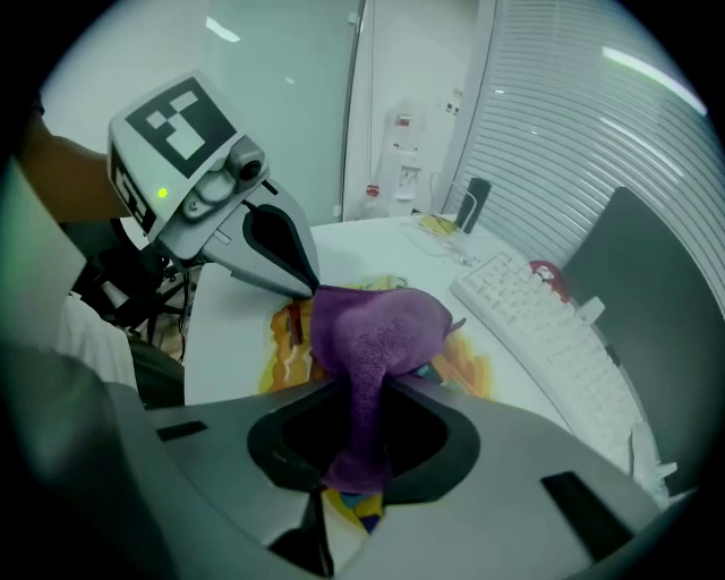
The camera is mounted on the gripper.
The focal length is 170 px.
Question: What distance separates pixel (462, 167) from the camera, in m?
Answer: 0.393 m

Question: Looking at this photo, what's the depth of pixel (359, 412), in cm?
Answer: 8.5 cm

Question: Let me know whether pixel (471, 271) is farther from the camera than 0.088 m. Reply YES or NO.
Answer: YES

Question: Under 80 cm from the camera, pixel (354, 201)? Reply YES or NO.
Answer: NO

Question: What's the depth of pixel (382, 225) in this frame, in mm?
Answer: 309 mm

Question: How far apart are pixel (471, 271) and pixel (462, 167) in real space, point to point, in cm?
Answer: 41.0 cm

